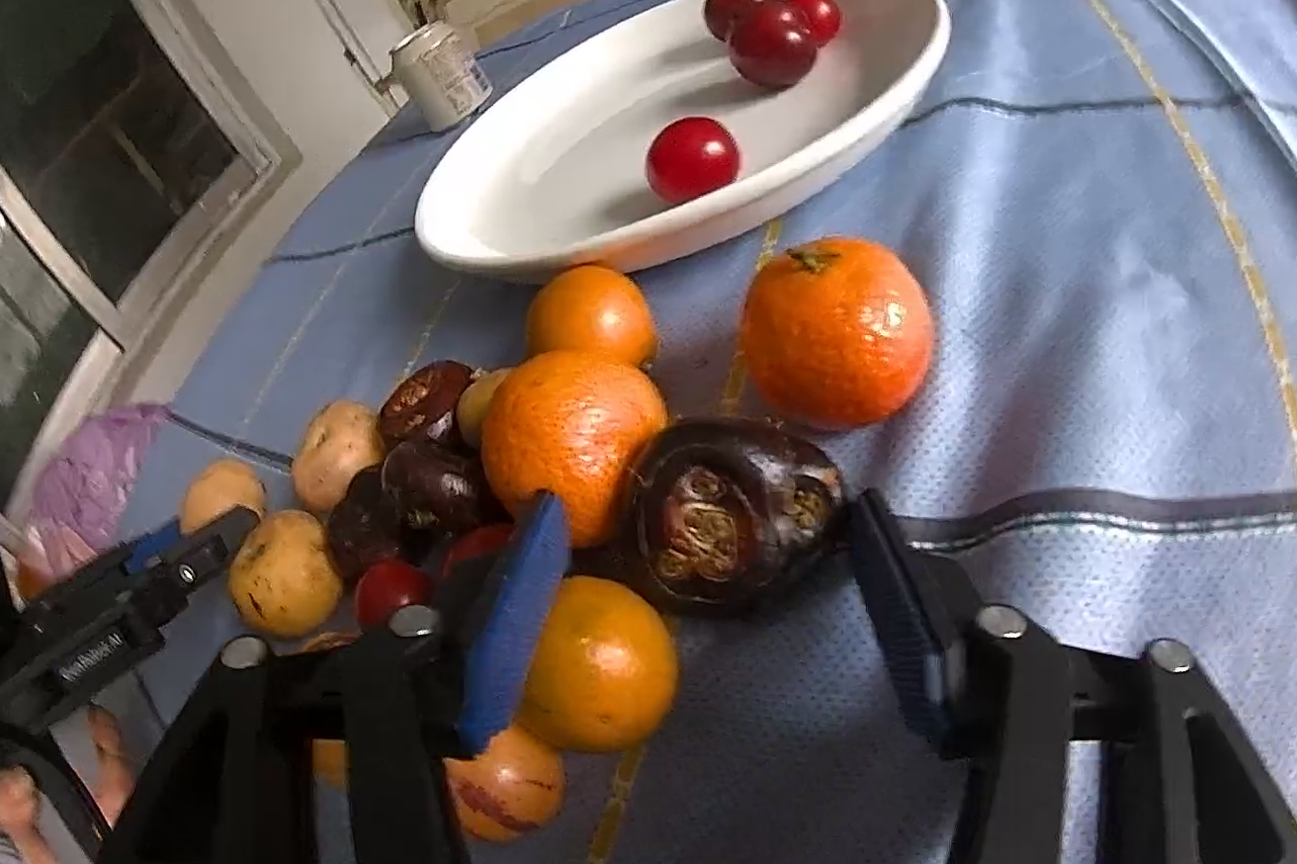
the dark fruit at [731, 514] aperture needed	4.2 centimetres
